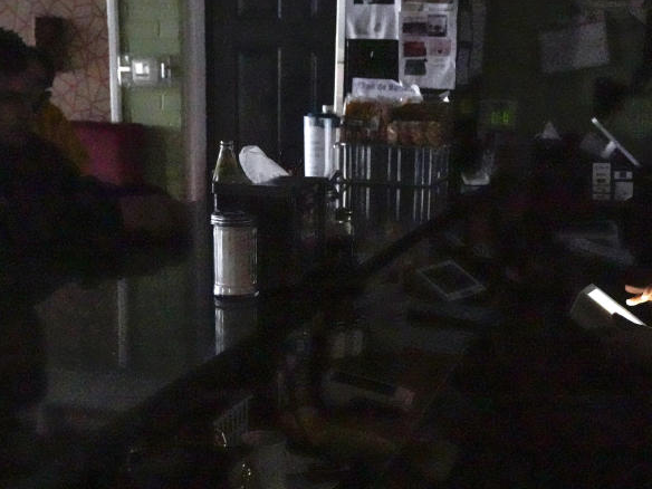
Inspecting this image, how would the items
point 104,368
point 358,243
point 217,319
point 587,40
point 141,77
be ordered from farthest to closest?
point 141,77, point 587,40, point 358,243, point 217,319, point 104,368

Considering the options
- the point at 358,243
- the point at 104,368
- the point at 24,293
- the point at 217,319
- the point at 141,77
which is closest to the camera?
the point at 104,368

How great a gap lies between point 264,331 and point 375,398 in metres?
0.50

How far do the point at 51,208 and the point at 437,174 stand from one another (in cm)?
108

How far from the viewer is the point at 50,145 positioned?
7.94 ft

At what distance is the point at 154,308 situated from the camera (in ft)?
4.44

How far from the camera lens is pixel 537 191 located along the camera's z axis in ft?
10.3

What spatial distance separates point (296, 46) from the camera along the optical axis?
13.3ft

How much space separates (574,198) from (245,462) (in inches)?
87.5

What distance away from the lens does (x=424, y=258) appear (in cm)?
250

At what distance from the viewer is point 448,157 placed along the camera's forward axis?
105 inches

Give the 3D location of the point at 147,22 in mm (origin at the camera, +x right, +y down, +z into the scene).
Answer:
(-852, -1063, 4232)

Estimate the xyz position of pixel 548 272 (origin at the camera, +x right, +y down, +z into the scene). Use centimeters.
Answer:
(76, 10, 288)

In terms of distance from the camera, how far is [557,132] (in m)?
3.58

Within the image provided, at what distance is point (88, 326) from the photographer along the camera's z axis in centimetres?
126

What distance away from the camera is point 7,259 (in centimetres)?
183

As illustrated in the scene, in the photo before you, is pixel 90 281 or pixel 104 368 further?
pixel 90 281

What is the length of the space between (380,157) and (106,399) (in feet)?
5.21

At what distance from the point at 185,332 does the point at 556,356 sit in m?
1.59

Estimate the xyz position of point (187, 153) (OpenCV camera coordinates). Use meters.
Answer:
(-0.68, -0.45, 4.30)

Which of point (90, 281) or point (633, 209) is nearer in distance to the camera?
point (90, 281)

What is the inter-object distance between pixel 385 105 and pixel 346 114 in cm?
11
